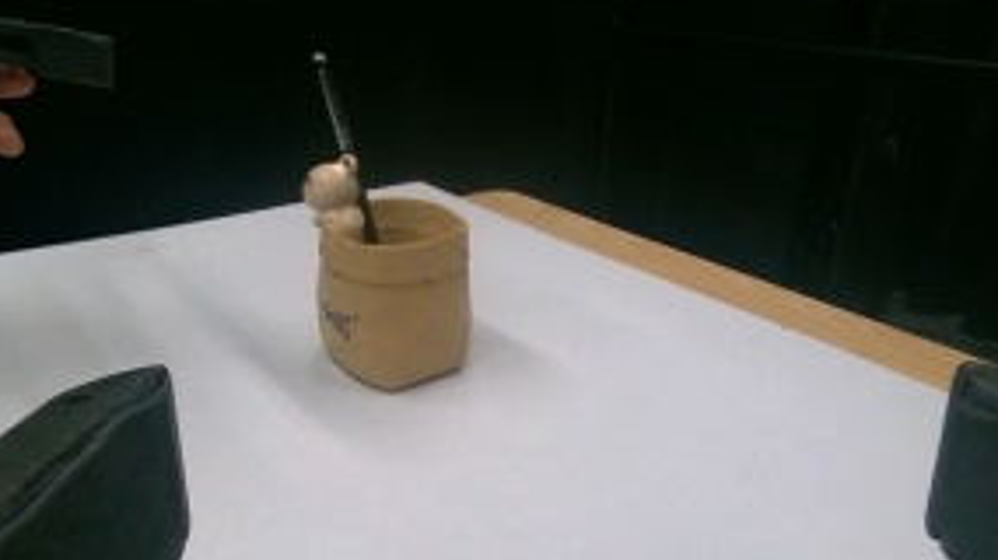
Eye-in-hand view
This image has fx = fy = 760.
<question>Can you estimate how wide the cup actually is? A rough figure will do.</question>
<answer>About 8 centimetres, judging by the image.</answer>
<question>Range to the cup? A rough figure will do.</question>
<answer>The depth is 35 centimetres.</answer>
